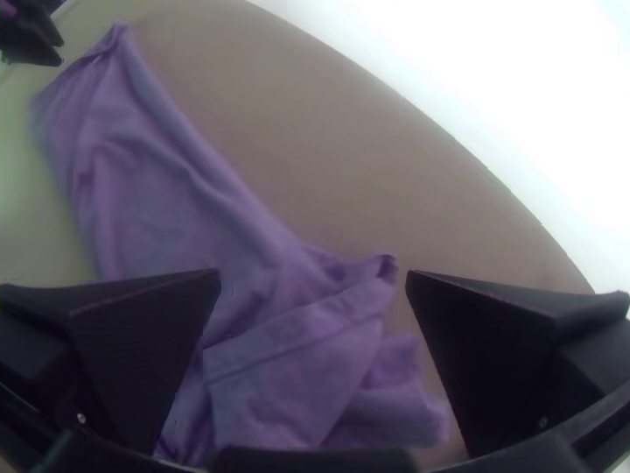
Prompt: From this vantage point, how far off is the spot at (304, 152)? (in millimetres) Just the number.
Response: 242

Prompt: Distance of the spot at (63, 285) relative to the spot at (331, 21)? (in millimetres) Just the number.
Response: 411

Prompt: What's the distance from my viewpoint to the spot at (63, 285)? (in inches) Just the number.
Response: 8.7

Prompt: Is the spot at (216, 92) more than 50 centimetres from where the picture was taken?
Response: No.

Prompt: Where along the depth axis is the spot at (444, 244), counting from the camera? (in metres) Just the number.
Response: 0.225

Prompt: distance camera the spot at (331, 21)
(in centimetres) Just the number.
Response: 28.0

